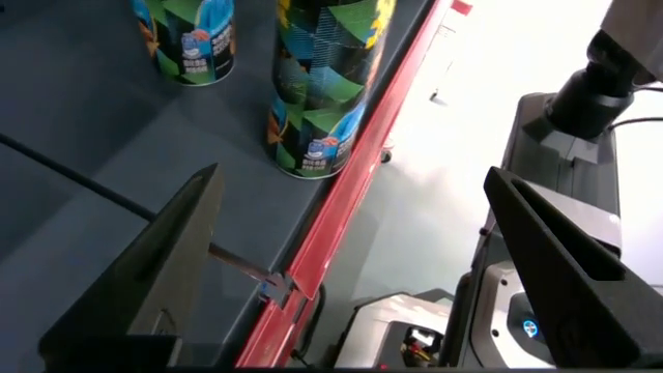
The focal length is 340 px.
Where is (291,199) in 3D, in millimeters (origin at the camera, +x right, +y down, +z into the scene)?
(-28, 5, 246)

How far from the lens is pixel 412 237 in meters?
1.264

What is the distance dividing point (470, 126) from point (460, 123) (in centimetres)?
5.2

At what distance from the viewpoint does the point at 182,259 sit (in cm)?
9.2

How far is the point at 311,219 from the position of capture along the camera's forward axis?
0.245m

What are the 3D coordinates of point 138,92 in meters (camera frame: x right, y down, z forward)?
(-0.154, -0.081, 0.274)

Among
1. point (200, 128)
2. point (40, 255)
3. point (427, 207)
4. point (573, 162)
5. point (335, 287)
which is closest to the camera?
point (40, 255)

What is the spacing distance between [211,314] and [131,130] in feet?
0.503

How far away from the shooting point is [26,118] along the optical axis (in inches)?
9.65

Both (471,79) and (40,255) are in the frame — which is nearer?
(40,255)

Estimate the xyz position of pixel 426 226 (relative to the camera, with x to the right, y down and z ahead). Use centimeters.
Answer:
(36.4, 12.7, 130.0)

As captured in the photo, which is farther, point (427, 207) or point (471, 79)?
point (471, 79)

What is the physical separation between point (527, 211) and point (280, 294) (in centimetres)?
15.4

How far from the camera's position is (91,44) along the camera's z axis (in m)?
0.292

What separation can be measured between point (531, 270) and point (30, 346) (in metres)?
0.234

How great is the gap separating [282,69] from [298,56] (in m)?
0.018

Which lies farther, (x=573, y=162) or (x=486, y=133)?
(x=486, y=133)

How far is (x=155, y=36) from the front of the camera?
0.247 metres

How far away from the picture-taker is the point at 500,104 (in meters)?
1.740

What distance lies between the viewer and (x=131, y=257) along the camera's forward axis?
3.27 inches

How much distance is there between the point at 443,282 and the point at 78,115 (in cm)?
116.9

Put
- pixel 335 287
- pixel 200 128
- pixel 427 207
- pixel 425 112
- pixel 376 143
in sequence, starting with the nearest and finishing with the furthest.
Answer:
pixel 200 128, pixel 376 143, pixel 335 287, pixel 427 207, pixel 425 112

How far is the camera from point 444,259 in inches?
48.99
